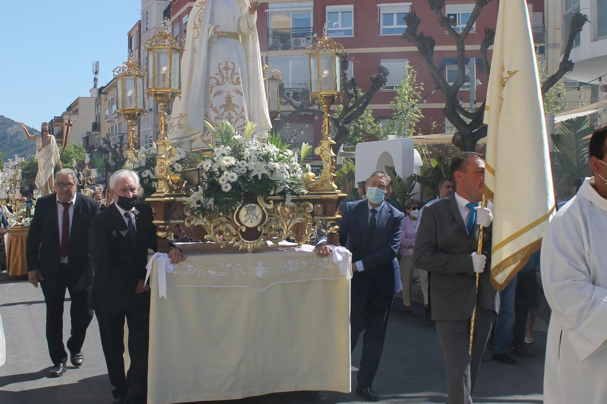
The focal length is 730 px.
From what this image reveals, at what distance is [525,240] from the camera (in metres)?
4.51

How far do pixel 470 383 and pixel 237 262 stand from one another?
80.3 inches

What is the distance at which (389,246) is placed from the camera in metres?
6.66

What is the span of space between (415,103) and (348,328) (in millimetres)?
28360

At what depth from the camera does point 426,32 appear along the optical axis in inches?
1436

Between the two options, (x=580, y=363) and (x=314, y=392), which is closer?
(x=580, y=363)

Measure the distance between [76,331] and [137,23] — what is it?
193 ft

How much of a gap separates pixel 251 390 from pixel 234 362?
28 cm

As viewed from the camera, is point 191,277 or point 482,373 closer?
point 191,277

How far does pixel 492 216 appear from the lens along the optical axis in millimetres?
4775

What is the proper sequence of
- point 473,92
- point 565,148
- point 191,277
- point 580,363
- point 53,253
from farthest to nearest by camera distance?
point 473,92 > point 565,148 > point 53,253 > point 191,277 > point 580,363

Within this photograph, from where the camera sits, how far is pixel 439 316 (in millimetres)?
4817

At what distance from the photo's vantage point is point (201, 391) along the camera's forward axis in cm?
580

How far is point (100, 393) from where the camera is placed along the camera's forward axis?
21.1ft

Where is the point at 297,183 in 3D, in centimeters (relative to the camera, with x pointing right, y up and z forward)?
(-5, 15, 615)

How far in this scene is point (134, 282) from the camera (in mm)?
5862

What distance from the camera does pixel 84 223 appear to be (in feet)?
24.1

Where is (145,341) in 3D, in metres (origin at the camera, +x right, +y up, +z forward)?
(-1.30, -1.15, 5.94)

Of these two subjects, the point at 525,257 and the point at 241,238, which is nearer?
the point at 525,257

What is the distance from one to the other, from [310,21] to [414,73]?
6.95m

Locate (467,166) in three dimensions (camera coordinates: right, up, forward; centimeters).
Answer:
(111, 25, 505)

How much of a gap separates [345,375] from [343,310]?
53 centimetres

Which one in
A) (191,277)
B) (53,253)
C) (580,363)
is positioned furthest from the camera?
(53,253)
